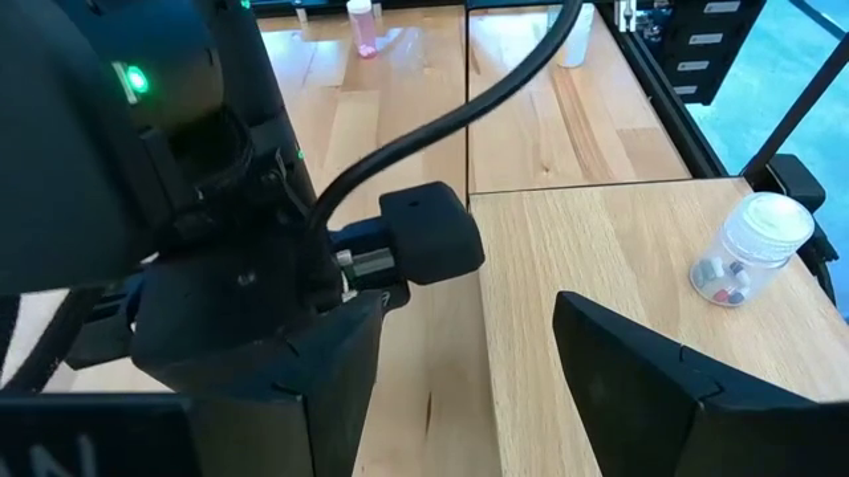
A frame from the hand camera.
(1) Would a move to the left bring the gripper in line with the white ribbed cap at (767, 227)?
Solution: No.
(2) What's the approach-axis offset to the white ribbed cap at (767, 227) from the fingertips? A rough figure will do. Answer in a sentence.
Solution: The remaining forward travel before the fingers are even with the white ribbed cap at (767, 227) is 10 centimetres.
